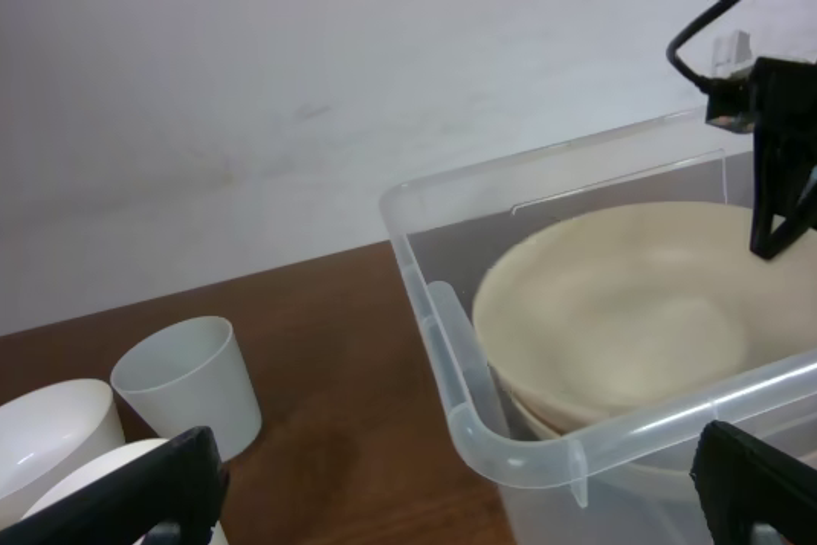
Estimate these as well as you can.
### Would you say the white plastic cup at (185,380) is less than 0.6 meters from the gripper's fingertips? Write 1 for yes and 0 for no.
1

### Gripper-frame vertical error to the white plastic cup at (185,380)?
Down 11.4 centimeters.

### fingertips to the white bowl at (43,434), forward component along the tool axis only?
20.7 centimeters.

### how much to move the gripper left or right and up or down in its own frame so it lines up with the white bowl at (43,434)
Left 31.7 centimeters / down 19.7 centimeters.

